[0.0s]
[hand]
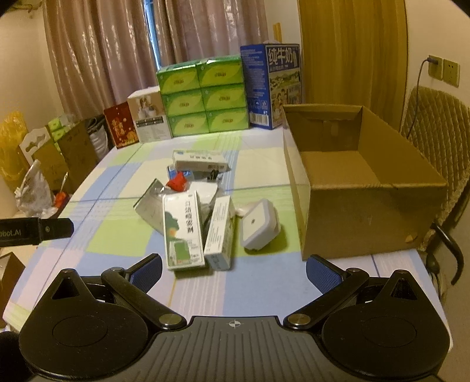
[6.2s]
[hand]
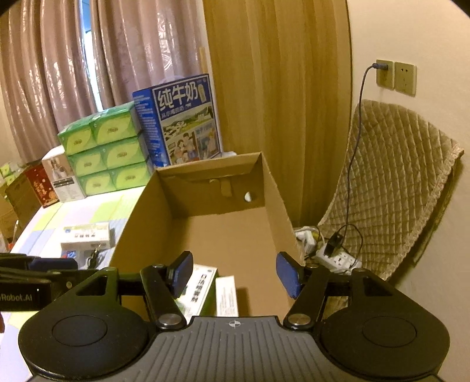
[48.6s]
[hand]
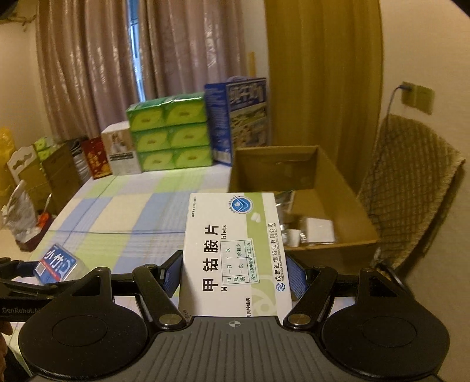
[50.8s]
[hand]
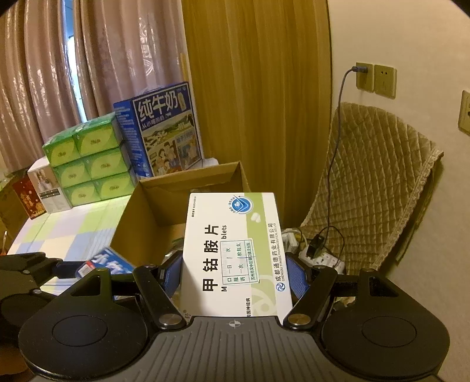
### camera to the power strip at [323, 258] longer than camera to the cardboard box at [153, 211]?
Yes

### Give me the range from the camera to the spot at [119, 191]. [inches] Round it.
The camera sees the spot at [119, 191] at a depth of 24 inches.

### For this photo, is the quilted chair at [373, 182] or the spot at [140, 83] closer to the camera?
The nearer to the camera, of the quilted chair at [373, 182] and the spot at [140, 83], is the quilted chair at [373, 182].

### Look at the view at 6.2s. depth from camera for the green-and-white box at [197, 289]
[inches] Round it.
The depth of the green-and-white box at [197, 289] is 12 inches.

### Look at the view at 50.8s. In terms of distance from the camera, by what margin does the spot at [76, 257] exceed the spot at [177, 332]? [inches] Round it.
Compared with the spot at [177, 332], the spot at [76, 257] is farther from the lens by 15 inches.

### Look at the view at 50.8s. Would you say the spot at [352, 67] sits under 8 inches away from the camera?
No

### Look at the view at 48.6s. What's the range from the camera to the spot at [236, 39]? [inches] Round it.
By my estimate, the spot at [236, 39] is 47 inches from the camera.

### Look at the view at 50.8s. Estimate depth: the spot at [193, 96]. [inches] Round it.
By my estimate, the spot at [193, 96] is 25 inches from the camera.

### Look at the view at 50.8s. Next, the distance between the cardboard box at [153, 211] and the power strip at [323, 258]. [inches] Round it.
Taking depth into account, the cardboard box at [153, 211] and the power strip at [323, 258] are 21 inches apart.

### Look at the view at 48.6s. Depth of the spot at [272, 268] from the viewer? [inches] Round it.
The spot at [272, 268] is at a depth of 5 inches.

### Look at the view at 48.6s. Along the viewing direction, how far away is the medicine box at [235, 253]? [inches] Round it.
The range from the camera to the medicine box at [235, 253] is 5 inches.

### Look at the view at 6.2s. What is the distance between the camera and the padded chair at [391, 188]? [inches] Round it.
Looking through the camera, the padded chair at [391, 188] is about 19 inches away.

